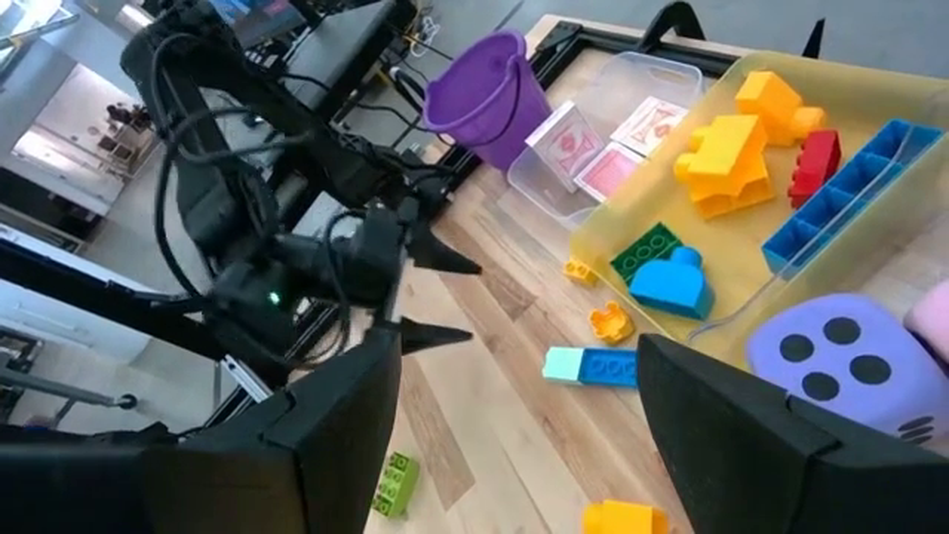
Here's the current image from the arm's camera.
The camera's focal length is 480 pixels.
**Which direction in the camera image, left or right, would you advise sending the gripper so it ends up farther from the red block located at (819, 157)?**
Left

**Would the pink die located at (927, 318) be left of centre in a horizontally flipped copy of this image?**
Yes

**Turn this picture upside down. Is the green block located at (654, 245) then on the left or right of the purple die located at (832, 349)?**
Right

**To pan the camera from the green block located at (654, 245) toward the red block located at (819, 157), which way should it not turn, left or right?**
Left

